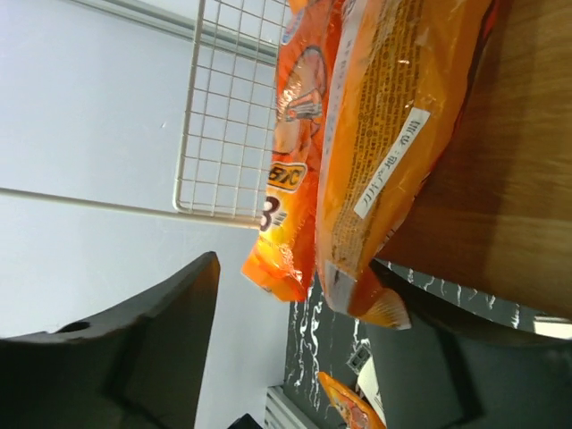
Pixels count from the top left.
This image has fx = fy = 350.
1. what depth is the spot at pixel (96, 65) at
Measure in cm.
Approximately 61.6 cm.
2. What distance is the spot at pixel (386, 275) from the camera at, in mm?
Close to 114 mm.
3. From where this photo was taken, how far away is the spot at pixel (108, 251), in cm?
Depth: 63.1 cm.
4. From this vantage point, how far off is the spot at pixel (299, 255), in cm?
I'd estimate 15.8 cm.
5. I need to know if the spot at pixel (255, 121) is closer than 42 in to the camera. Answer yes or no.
Yes
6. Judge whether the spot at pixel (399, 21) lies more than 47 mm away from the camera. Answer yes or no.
Yes
